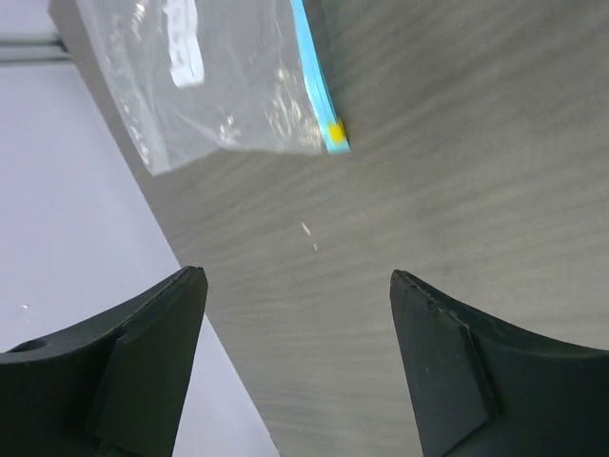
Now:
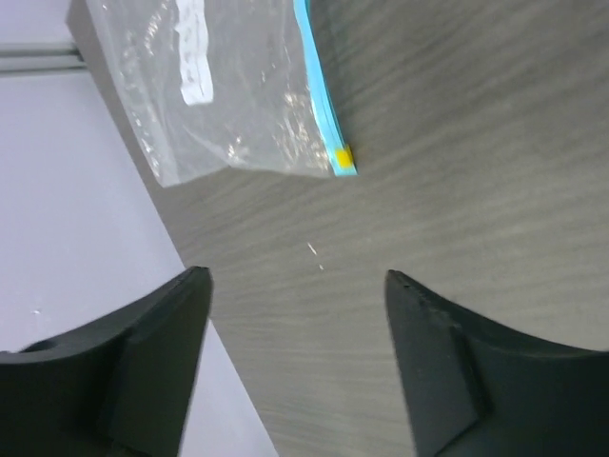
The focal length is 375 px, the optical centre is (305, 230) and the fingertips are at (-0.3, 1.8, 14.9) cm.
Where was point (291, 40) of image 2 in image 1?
[282, 15]
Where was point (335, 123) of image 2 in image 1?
[327, 97]
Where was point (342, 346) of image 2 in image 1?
[337, 326]
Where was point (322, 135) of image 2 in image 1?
[314, 111]
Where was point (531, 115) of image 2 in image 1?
[519, 79]
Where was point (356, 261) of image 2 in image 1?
[350, 238]
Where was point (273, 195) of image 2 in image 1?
[265, 176]
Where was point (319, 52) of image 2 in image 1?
[311, 26]
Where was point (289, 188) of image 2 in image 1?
[282, 167]
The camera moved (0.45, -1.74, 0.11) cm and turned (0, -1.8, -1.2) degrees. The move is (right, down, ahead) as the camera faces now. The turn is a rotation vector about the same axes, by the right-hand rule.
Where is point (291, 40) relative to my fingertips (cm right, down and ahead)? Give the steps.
Match in image 1: (282, 15)
Lens distortion: small
Without the rotation = (282, 15) rotated by (0, 1.8, 1.2) degrees = (298, 15)
Disparity in y = 15 - 40 = -25 px
Pixels from centre = 15 - 230 = -215 px
Depth = (focal length * move down - pixels from centre * move ahead) / disparity = (375 * (-1.74) - (-215) * 0.11) / (-25) = (-652.5 - (-23.65)) / (-25) = -628.85 / (-25) = 25.2 cm
Right of the camera = (x - centre x) * depth / focal length = (291 - 305) * 25.2 / 375 = -0.9 cm
Down from the camera = (y - centre y) * depth / focal length = (40 - 230) * 25.2 / 375 = -12.8 cm
From the fingertips = (right, down, depth) - fingertips = (-0.9, -12.8, 25.2) - (-0.3, 1.8, 14.9) = (-0.6, -14.6, 10.3) cm
Between the fingers? no
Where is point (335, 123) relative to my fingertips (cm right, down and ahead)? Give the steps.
Match in image 1: (327, 97)
Lens distortion: small
Without the rotation = (327, 97) rotated by (0, 1.8, 1.2) degrees = (342, 97)
Disparity in y = 97 - 123 = -26 px
Pixels from centre = 97 - 230 = -133 px
Depth = (focal length * move down - pixels from centre * move ahead) / disparity = (375 * (-1.74) - (-133) * 0.11) / (-26) = (-652.5 - (-14.63)) / (-26) = -637.87 / (-26) = 24.5 cm
Right of the camera = (x - centre x) * depth / focal length = (335 - 305) * 24.5 / 375 = 2.0 cm
Down from the camera = (y - centre y) * depth / focal length = (123 - 230) * 24.5 / 375 = -7.0 cm
From the fingertips = (right, down, depth) - fingertips = (2.0, -7.0, 24.5) - (-0.3, 1.8, 14.9) = (2.3, -8.8, 9.6) cm
Between the fingers? no
